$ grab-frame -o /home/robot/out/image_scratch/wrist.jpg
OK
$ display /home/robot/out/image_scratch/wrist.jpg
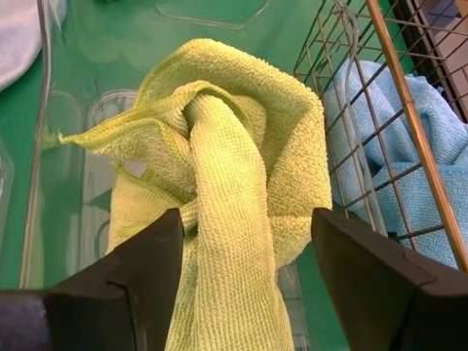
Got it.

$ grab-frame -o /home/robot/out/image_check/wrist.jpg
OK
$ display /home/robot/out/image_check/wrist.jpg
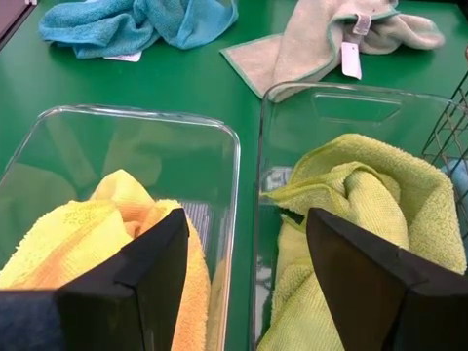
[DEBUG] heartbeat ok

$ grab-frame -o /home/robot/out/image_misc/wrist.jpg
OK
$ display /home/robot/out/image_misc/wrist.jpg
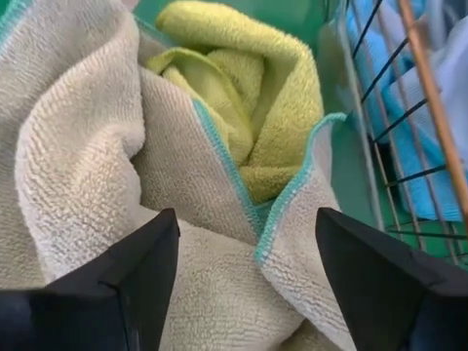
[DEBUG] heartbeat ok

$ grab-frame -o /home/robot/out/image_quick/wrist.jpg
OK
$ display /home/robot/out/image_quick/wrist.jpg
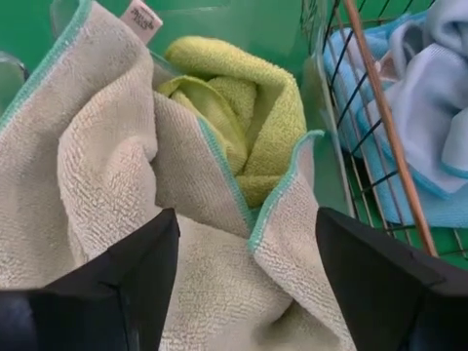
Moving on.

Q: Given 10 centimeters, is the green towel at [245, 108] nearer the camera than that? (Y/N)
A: N.
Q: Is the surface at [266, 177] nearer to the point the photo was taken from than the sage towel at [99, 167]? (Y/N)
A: N.
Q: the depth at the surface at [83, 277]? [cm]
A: 6.1 centimeters.
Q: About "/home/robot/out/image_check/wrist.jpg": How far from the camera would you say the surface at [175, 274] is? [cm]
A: 8.5 centimeters.
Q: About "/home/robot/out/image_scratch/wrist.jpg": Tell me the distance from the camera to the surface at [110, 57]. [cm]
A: 25.6 centimeters.
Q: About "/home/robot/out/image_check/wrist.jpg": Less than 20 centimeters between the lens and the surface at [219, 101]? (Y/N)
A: N.
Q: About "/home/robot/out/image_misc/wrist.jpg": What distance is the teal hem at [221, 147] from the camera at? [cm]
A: 16.3 centimeters.
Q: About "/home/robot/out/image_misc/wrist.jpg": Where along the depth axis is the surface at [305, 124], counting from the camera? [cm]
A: 19.3 centimeters.
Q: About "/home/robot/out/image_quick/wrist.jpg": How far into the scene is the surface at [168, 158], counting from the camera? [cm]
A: 19.7 centimeters.
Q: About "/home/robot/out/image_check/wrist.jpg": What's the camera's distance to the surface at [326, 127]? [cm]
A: 31.5 centimeters.
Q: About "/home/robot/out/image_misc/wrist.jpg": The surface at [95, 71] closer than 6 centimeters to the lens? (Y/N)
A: N.
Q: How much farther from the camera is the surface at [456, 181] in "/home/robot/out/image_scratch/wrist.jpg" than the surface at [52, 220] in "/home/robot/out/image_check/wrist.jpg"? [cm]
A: 4.1 centimeters.
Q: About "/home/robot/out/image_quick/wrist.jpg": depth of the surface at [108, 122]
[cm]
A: 16.3 centimeters.
